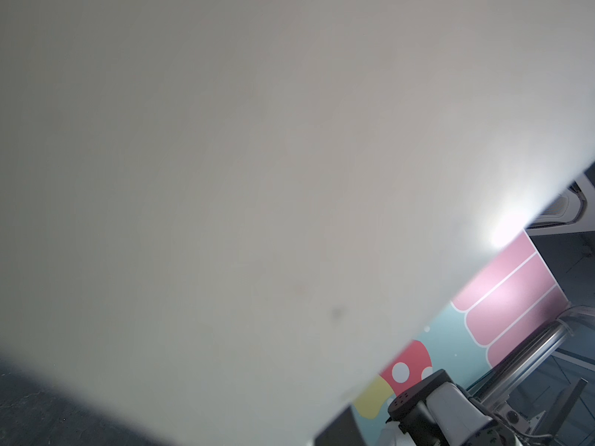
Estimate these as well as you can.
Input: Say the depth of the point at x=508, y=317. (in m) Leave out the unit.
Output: 0.644
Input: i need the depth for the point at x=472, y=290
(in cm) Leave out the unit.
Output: 65.3
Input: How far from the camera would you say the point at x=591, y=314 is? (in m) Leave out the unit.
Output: 0.582
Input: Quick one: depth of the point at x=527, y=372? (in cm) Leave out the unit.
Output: 60.8
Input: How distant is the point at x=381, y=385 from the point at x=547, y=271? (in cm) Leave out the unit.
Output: 55.2
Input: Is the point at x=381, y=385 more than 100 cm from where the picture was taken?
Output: No
